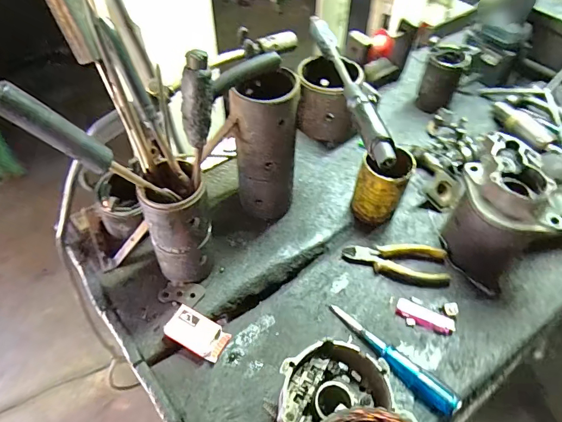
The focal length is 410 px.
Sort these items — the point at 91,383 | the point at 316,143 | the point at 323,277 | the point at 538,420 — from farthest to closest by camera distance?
the point at 91,383 > the point at 538,420 > the point at 316,143 > the point at 323,277

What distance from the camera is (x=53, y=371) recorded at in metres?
1.363

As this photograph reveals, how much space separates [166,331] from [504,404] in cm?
110.3

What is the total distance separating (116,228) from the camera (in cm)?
59.8

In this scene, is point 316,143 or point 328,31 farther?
point 316,143

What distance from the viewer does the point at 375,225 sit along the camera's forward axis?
673 mm

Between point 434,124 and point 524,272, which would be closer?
point 524,272

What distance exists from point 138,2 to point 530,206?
65.7cm

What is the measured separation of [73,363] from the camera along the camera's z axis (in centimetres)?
137.0

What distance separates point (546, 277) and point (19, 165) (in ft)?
6.404

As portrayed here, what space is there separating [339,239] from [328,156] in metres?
0.179

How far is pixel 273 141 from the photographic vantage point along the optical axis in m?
0.557

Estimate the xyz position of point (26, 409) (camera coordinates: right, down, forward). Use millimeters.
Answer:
(-798, 624, 1298)

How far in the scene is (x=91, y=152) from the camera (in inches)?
16.85

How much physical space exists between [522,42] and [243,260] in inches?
29.14

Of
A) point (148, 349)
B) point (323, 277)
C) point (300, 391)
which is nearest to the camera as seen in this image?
point (300, 391)

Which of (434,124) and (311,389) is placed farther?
(434,124)

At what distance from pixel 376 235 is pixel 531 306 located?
0.784 feet

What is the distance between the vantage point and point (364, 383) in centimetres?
50.3

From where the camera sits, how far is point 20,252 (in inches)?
60.18

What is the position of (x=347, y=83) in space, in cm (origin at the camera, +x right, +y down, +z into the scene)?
(8.3, -16.0, 51.9)

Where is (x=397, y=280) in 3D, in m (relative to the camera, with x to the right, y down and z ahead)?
(0.176, 0.105, 0.624)

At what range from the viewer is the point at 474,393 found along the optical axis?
537 mm
